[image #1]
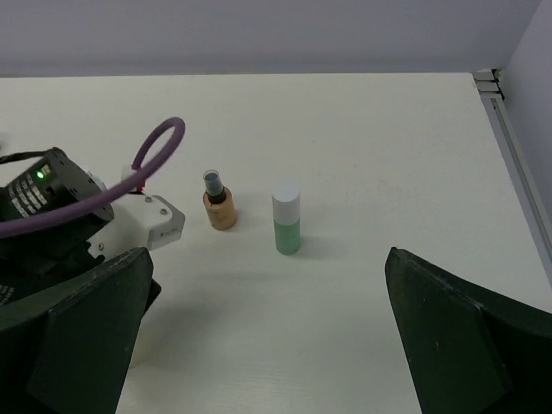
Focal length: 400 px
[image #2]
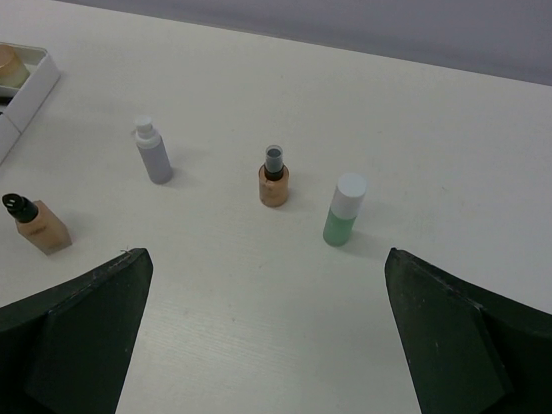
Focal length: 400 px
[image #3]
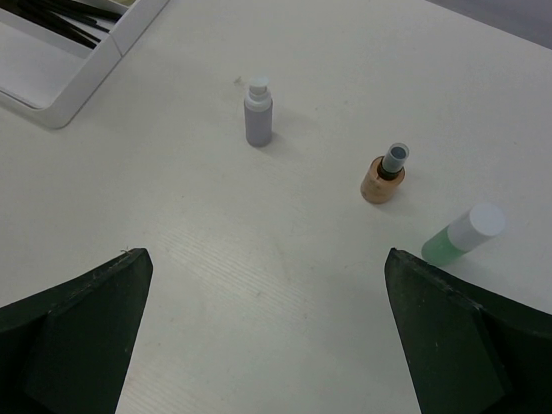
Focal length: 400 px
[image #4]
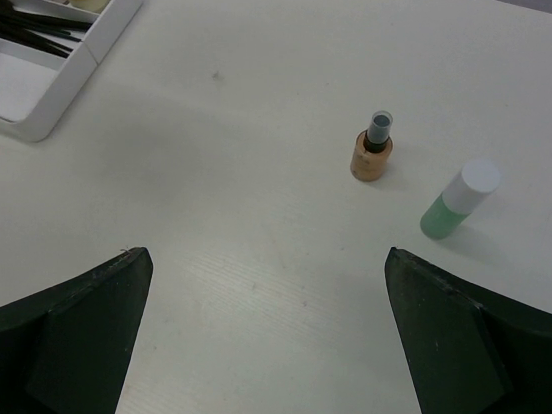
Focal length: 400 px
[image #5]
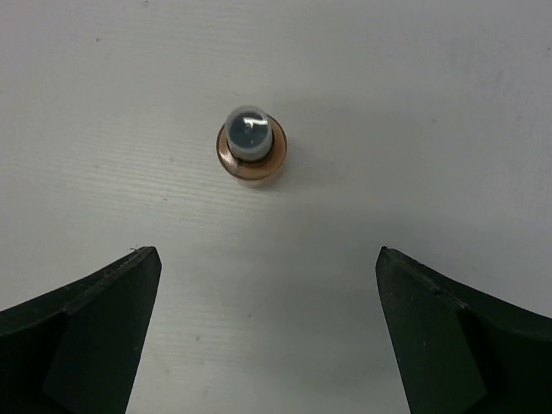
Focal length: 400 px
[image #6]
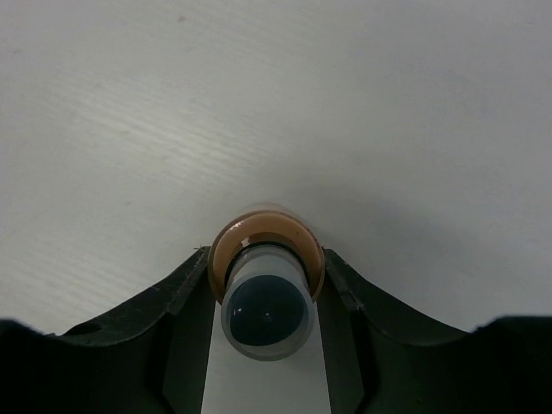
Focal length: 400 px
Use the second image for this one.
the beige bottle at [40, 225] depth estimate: 417 mm
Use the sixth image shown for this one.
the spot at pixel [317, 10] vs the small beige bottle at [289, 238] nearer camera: the small beige bottle at [289, 238]
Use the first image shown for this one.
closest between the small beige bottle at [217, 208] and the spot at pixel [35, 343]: the spot at pixel [35, 343]
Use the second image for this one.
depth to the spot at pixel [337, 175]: 531 mm
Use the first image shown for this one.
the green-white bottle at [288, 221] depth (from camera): 432 mm
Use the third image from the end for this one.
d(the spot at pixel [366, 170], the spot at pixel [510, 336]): 350 mm
